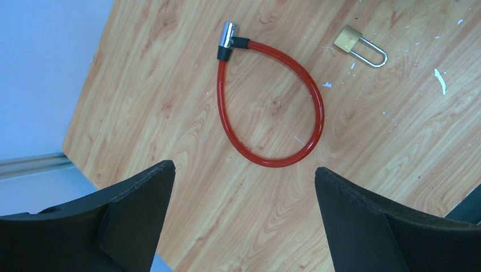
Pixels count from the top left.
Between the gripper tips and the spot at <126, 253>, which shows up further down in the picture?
The spot at <126, 253> is further down in the picture.
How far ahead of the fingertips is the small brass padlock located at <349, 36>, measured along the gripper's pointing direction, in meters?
0.24m.
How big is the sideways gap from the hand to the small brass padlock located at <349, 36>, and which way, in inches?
Looks like 5in right.
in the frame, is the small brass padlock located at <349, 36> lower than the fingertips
No.
